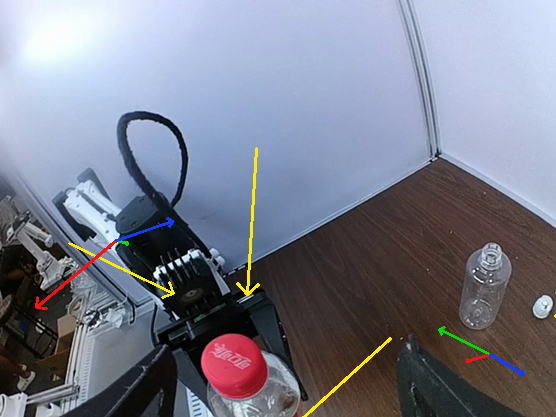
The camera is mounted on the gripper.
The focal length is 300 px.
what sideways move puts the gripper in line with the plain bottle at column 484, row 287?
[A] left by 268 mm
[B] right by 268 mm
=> B
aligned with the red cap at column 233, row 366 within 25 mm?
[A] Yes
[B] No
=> B
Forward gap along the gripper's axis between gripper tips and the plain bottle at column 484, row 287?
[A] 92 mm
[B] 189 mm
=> B
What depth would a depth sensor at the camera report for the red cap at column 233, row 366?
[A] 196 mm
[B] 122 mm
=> B
